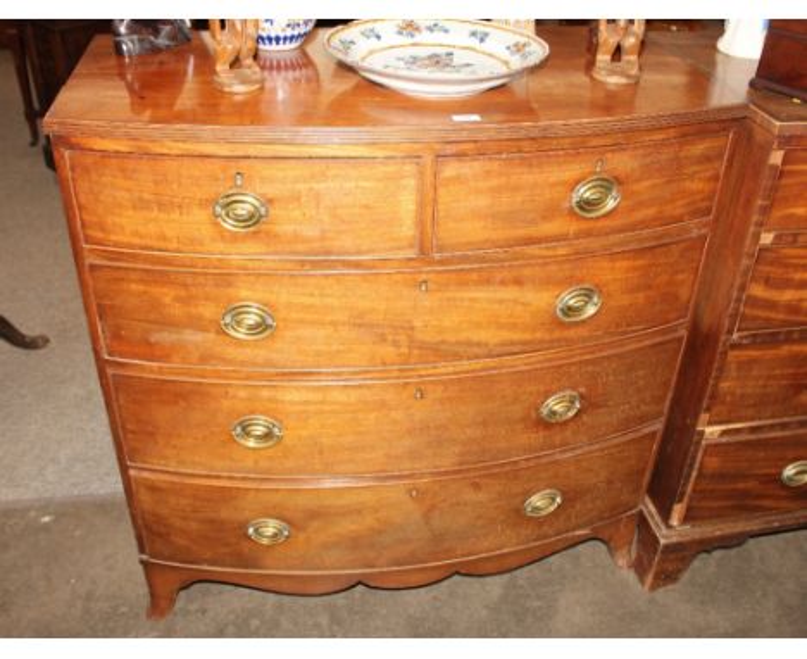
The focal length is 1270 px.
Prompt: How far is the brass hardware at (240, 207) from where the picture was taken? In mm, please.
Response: 1874 millimeters

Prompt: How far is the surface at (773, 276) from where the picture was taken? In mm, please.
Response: 2121 millimeters

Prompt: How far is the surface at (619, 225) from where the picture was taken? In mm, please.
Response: 2016 millimeters

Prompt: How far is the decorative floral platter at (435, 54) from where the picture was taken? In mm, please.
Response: 2052 millimeters

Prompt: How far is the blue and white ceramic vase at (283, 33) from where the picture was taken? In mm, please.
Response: 2069 millimeters

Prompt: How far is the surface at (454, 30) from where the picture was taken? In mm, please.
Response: 2083 millimeters

